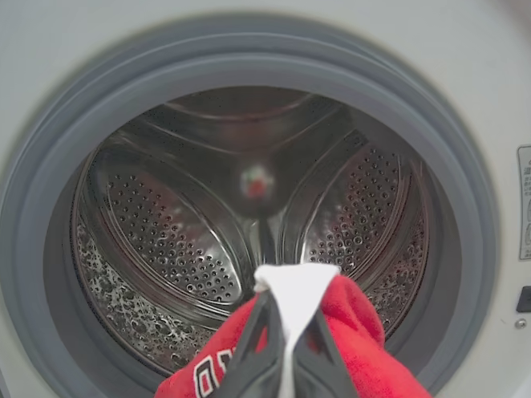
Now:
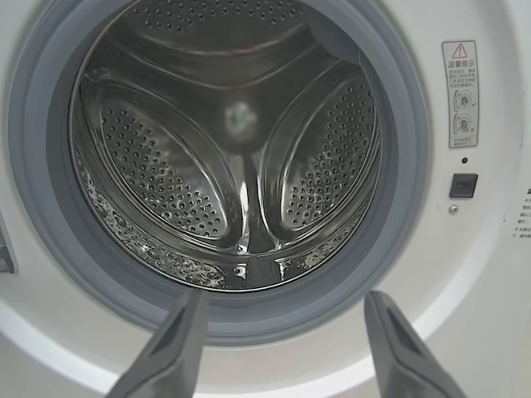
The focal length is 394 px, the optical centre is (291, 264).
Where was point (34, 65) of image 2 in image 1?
[25, 180]
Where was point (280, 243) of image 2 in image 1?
hidden
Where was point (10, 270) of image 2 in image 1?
out of view
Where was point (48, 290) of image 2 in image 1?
out of view
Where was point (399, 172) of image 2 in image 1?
[461, 289]
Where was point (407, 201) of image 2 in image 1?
[469, 321]
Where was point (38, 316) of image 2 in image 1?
out of view
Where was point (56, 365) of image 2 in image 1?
out of view
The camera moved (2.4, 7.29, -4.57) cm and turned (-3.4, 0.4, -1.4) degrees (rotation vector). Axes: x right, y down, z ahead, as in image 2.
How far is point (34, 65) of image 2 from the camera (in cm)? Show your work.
In image 1: (25, 180)
Lens distortion: too large to triangulate
Estimated depth ≈ 26.7 cm
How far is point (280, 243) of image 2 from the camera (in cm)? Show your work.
In image 1: hidden, so can't triangulate
Estimated depth ≈ 73.0 cm
